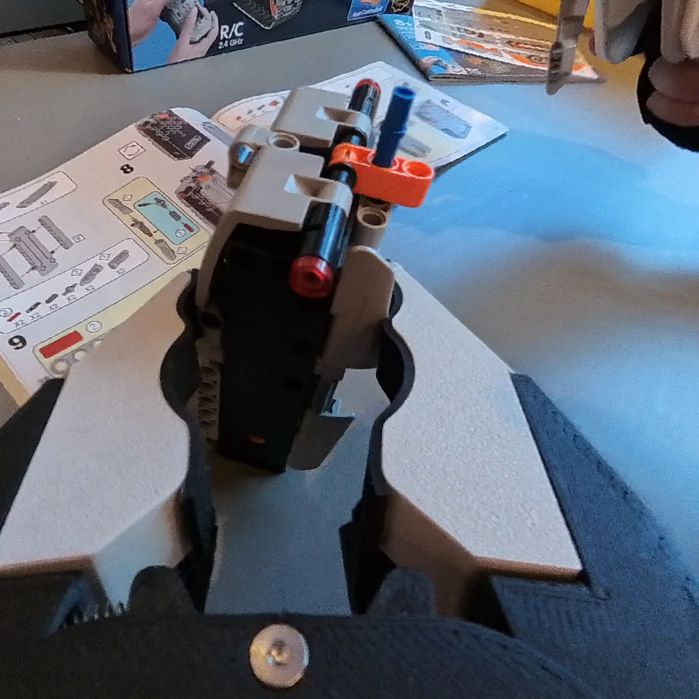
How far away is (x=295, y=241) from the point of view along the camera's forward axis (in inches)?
3.82

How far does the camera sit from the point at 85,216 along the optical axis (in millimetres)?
225

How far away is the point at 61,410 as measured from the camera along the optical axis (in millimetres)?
80

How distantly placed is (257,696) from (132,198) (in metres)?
0.239

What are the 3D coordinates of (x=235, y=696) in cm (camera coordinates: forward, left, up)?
(4.9, 1.2, -3.3)

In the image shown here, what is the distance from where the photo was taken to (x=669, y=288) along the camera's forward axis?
29.5 centimetres

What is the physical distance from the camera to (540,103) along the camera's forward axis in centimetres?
41.5

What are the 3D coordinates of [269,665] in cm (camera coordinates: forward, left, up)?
(5.5, 0.9, -3.3)

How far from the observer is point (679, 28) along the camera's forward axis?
0.224 m

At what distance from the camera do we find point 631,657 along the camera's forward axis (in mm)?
60

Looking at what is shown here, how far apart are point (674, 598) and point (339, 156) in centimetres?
9.3

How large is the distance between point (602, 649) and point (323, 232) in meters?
0.072

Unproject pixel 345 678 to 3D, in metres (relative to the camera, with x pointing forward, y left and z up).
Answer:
(0.051, 0.001, -0.032)

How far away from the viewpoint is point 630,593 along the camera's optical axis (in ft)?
0.216

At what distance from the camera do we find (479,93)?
403mm
